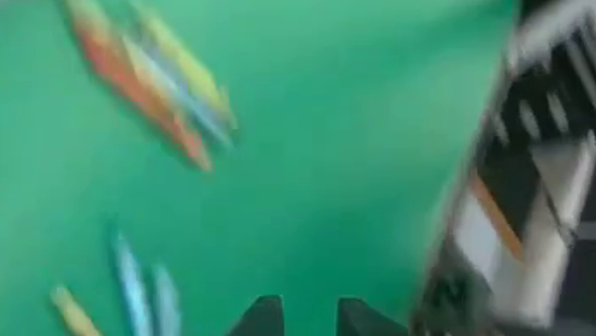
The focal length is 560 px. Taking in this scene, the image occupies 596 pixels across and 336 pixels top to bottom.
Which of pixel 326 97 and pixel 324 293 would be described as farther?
pixel 326 97

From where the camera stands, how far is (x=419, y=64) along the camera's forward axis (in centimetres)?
50.8

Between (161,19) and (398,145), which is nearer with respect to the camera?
(161,19)

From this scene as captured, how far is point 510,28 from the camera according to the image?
64.8cm

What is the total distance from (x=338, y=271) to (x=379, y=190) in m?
0.08

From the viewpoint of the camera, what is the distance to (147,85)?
0.31 metres

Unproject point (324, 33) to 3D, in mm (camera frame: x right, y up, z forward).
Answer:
(19, 98, 426)

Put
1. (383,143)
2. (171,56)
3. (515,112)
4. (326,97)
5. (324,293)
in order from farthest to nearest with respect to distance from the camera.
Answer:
1. (515,112)
2. (383,143)
3. (326,97)
4. (324,293)
5. (171,56)

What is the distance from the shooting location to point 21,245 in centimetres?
25.1

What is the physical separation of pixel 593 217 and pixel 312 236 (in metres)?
2.60

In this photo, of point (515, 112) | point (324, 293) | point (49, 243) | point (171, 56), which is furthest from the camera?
point (515, 112)

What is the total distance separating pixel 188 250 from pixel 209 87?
0.324 ft

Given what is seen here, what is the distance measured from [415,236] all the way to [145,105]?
261mm

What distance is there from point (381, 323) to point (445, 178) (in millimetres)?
438

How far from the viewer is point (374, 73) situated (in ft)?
1.52

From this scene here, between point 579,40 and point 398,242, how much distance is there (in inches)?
17.62

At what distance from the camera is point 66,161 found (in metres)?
0.27

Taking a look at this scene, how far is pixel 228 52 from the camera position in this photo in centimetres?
35.8

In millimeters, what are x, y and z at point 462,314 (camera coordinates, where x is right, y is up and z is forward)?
(127, -113, 430)

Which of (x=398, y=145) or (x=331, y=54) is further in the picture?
(x=398, y=145)

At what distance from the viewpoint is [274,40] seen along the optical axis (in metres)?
0.39

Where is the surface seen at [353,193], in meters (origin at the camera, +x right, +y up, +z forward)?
(0.041, -0.020, 0.423)

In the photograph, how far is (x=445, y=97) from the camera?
1.742 feet
